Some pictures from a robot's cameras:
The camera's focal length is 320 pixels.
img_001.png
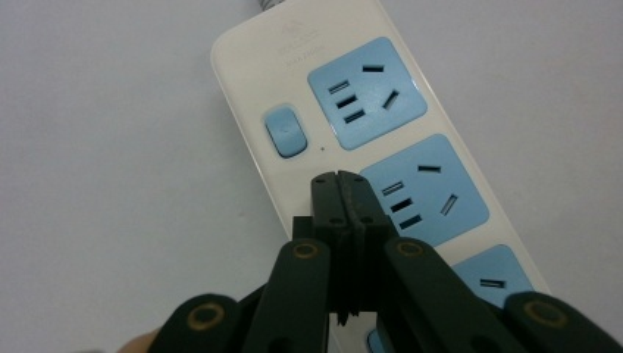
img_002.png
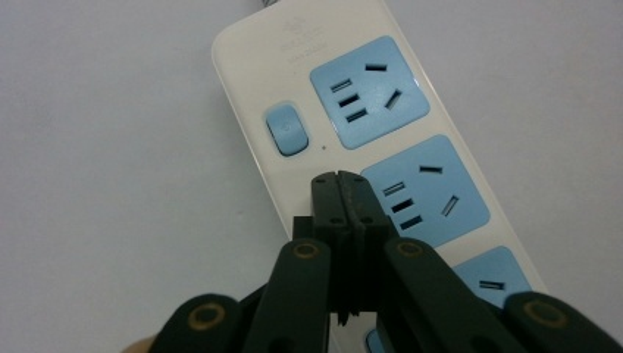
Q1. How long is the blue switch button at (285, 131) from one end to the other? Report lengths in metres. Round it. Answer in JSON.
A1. {"answer_m": 0.02}

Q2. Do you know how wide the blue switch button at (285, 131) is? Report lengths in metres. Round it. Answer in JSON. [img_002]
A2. {"answer_m": 0.01}

